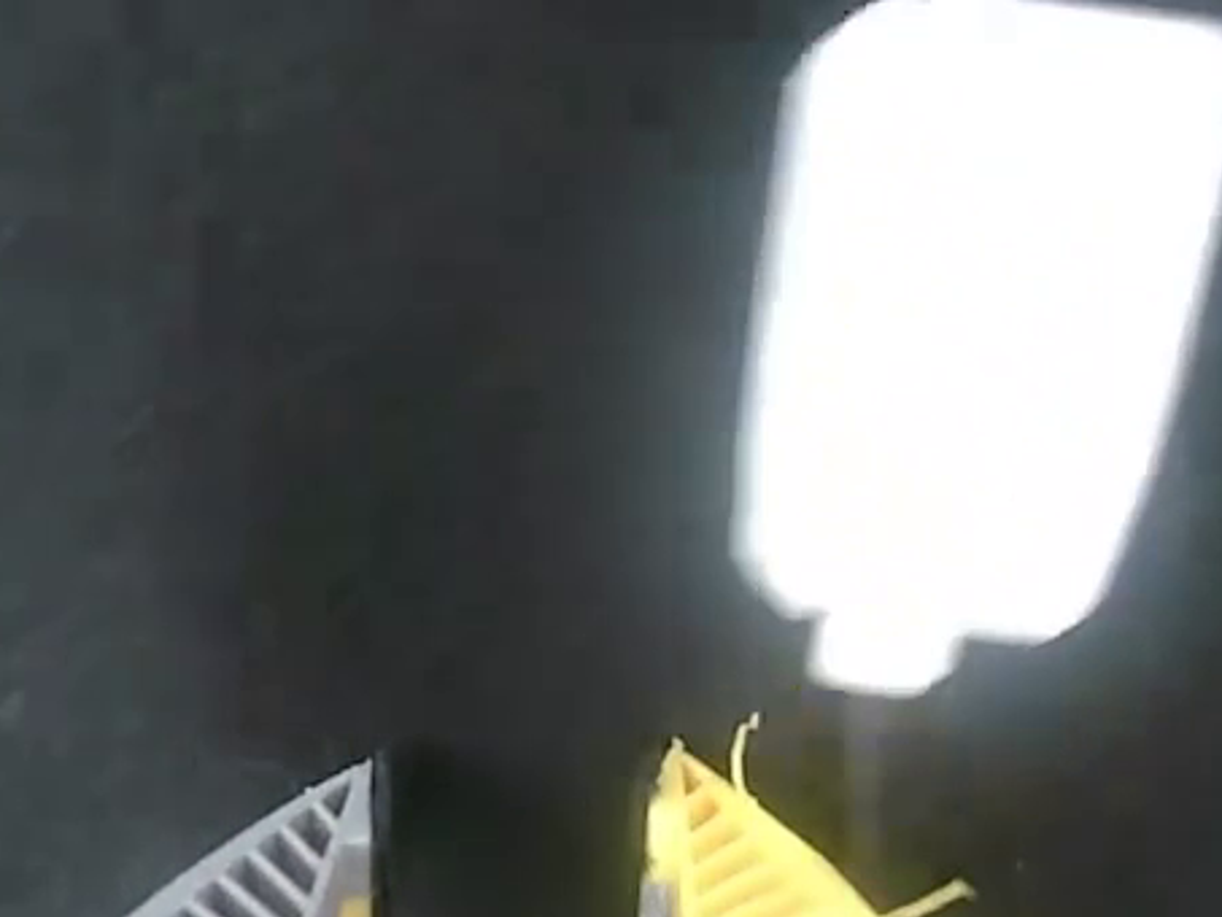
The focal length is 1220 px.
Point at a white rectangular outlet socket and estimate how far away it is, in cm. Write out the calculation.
Pixel: (988, 324)
Edge pixels: (754, 313), (1180, 379)
Apparent size = √((1180 - 754)² + (379 - 313)²) = 431 px
Actual size ≈ 4.3 cm
Distance from the camera = focal length × actual size / apparent size = 1220 × 4.3 / 431 = 12.2 cm
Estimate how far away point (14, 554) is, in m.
0.121
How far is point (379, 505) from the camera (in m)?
0.121
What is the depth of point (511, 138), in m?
0.116
